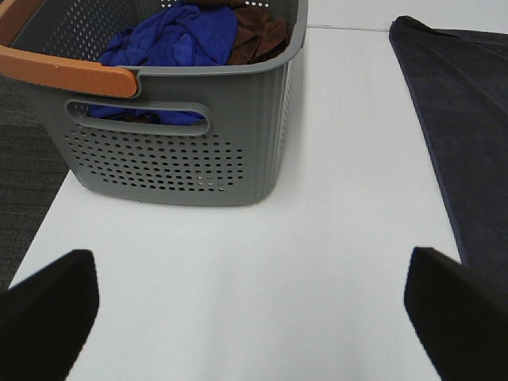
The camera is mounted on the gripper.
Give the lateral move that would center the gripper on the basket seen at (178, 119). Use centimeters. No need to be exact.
8cm left, more or less.

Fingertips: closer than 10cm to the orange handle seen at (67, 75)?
Nope.

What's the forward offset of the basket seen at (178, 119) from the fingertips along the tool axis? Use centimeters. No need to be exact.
Around 33cm to go.

